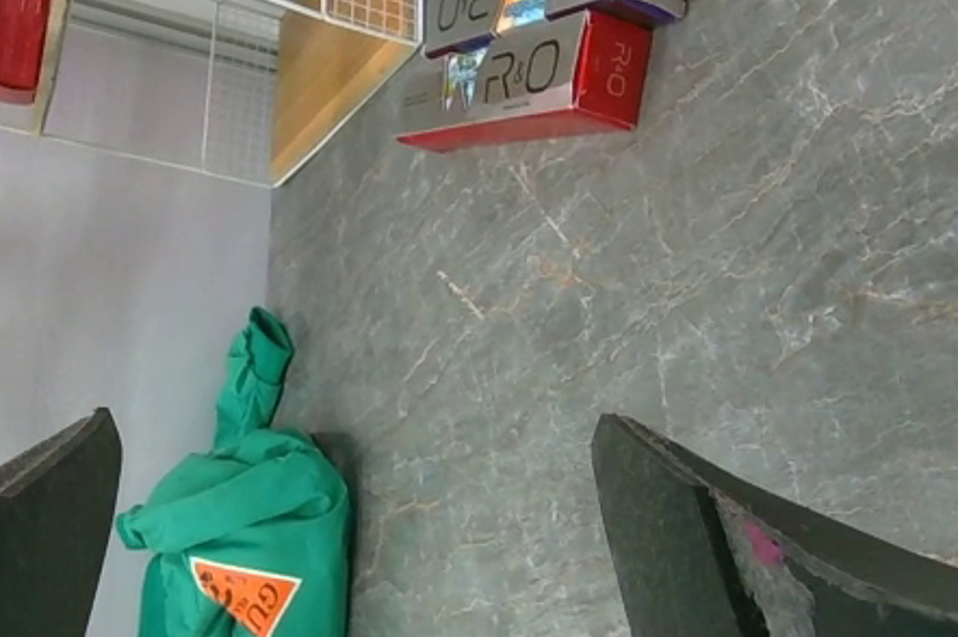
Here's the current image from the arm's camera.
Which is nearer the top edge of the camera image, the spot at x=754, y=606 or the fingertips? the fingertips
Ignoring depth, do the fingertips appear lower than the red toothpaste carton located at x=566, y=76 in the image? yes
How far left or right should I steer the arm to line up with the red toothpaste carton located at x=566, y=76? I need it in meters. right by 0.097
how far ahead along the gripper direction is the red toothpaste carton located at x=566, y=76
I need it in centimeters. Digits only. 26.1
